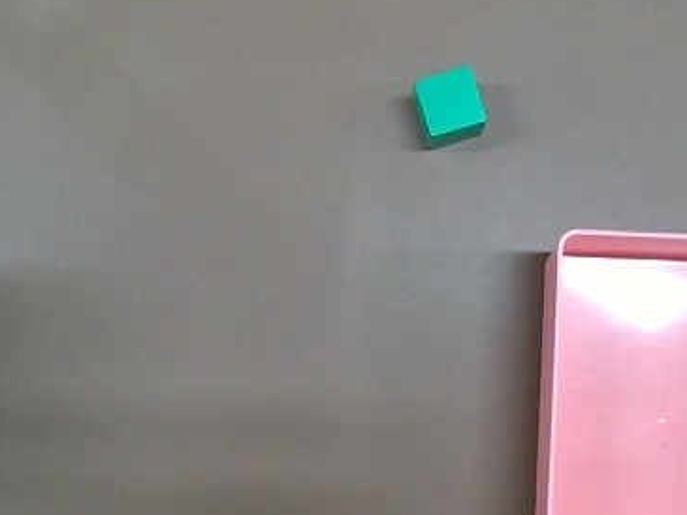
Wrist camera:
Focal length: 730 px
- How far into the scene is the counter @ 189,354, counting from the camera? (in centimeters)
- around 66.8 centimeters
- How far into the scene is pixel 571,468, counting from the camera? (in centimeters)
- around 62.6 centimeters
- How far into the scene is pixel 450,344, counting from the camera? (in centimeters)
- around 64.6 centimeters
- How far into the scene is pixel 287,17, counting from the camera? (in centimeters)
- around 68.0 centimeters
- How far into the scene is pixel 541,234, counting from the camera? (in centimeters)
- around 64.5 centimeters
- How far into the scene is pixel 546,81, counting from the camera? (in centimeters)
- around 65.3 centimeters
